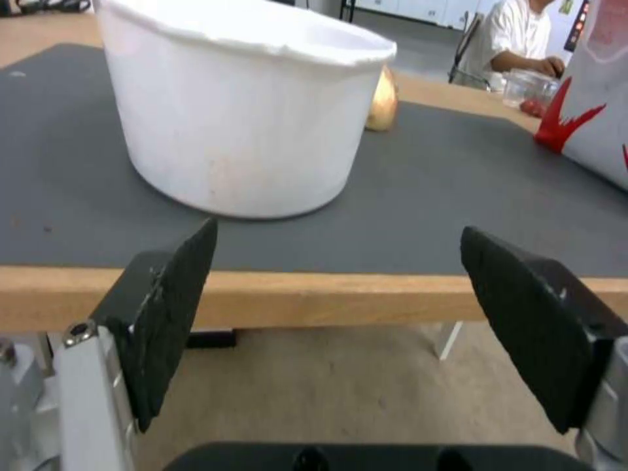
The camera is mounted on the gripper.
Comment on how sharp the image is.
Slightly soft, but clear enough to make out the main objects.
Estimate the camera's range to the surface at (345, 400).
106.2 centimeters
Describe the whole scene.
Two black gripper fingers are open in front of a table with a dark grey top and a light wooden edge. A white tub stands on the table with a rounded, golden-brown item partly hidden behind it, and a white and red bag-like item is at the right. A person in a white top sits in the background.
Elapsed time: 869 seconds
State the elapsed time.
869 seconds
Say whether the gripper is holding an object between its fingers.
No, it's empty.
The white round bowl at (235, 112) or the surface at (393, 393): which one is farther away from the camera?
the surface at (393, 393)
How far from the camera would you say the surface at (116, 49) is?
19.5 centimeters
